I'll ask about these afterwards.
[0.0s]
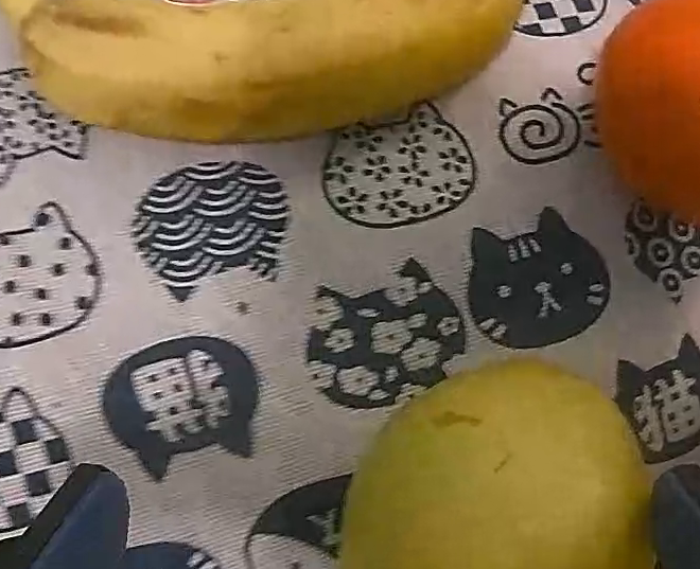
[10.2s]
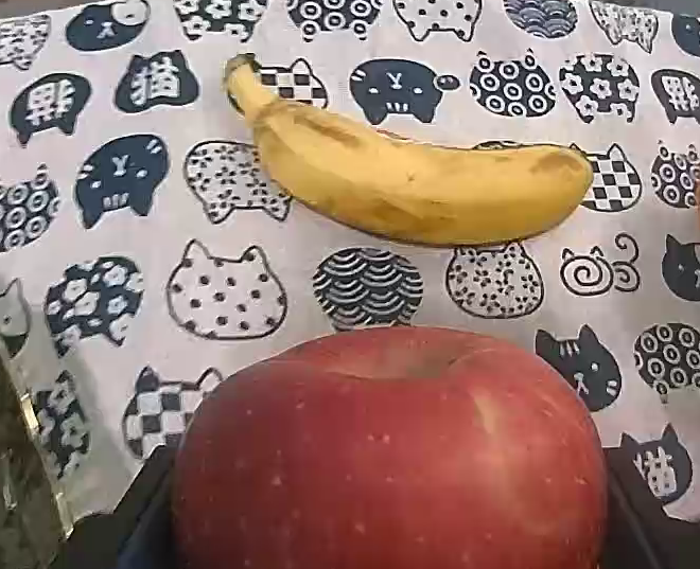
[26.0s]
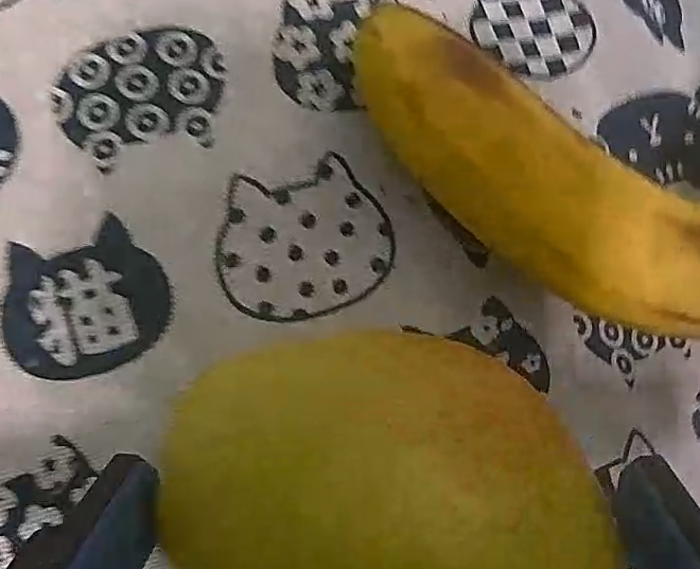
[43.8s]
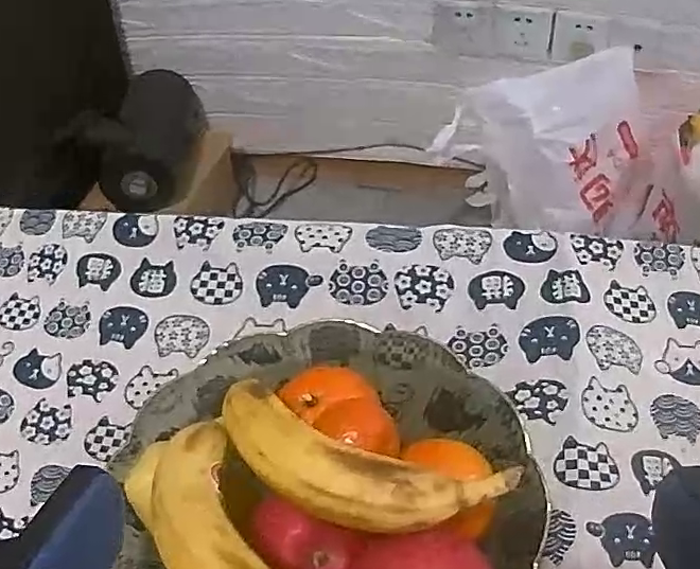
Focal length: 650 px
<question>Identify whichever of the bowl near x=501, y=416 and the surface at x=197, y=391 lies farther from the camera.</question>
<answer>surface at x=197, y=391</answer>
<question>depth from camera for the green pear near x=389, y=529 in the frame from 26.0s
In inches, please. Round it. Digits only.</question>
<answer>3</answer>
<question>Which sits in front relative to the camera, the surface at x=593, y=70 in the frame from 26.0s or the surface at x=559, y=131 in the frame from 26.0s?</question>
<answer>surface at x=559, y=131 in the frame from 26.0s</answer>
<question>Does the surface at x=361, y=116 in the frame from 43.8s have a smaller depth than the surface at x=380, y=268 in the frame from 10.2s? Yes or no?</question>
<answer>No</answer>
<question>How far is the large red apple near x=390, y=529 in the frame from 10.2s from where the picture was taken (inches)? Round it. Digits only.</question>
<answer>3</answer>
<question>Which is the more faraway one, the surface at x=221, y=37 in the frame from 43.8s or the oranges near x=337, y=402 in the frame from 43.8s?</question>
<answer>surface at x=221, y=37 in the frame from 43.8s</answer>
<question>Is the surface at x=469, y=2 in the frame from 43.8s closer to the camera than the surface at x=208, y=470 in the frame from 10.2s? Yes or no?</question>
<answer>No</answer>
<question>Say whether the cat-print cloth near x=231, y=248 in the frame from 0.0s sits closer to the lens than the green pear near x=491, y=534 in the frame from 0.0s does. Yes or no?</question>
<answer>No</answer>
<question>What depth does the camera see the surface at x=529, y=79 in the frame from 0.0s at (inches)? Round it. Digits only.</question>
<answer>7</answer>
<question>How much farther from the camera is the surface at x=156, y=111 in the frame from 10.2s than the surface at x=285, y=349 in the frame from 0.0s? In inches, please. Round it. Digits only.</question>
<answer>3</answer>
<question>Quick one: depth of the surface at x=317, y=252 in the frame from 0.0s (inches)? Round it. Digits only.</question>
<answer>7</answer>
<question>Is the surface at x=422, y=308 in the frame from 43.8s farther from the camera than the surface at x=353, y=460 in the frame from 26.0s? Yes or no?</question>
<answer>Yes</answer>
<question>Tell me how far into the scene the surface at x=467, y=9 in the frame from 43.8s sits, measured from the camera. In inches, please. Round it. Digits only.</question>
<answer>34</answer>
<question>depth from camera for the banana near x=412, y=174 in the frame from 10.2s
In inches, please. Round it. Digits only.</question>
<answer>9</answer>
